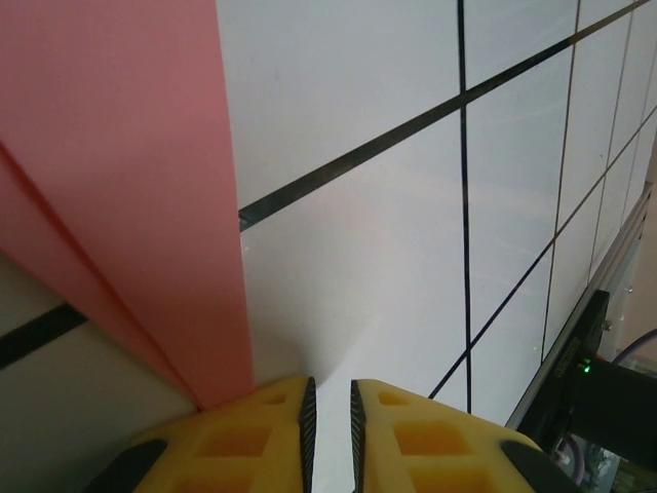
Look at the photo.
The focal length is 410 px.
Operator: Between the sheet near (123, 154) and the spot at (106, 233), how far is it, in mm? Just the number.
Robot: 11
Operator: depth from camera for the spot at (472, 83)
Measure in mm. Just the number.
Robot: 120
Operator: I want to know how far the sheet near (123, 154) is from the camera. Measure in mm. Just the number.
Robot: 56
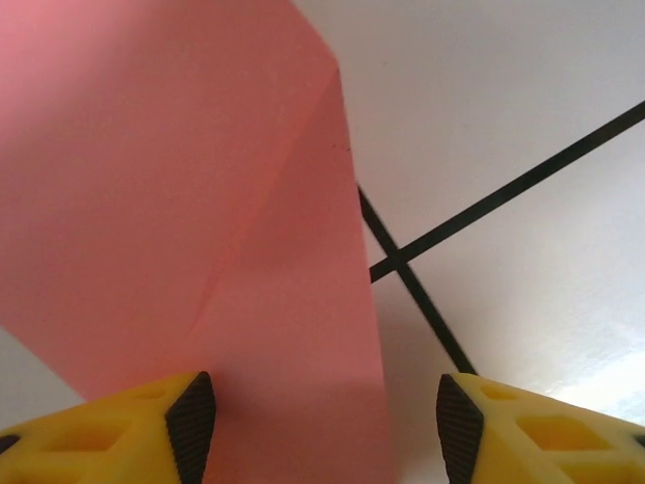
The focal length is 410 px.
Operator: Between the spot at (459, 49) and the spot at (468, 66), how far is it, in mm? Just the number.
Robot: 6
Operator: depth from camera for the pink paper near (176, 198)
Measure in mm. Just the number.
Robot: 119
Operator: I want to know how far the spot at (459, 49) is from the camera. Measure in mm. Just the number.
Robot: 111
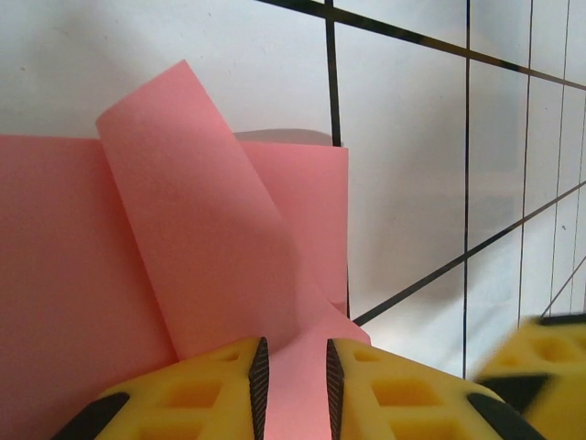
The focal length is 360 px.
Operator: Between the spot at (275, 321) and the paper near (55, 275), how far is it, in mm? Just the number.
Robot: 52
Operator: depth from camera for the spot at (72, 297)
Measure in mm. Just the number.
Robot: 66
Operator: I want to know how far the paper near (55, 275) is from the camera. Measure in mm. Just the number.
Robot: 64
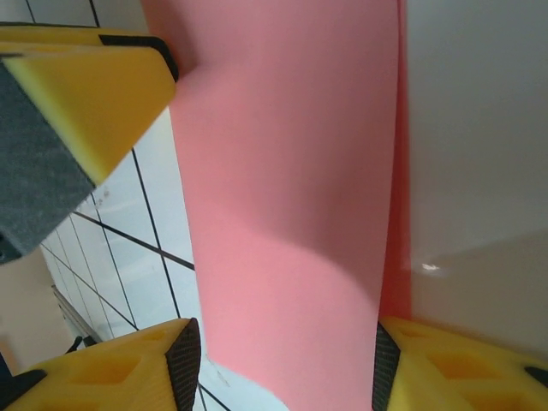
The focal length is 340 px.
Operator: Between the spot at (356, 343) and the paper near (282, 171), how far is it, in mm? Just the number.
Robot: 58
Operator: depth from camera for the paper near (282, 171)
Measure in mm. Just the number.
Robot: 103
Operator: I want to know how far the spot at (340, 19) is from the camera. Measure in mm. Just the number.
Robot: 76
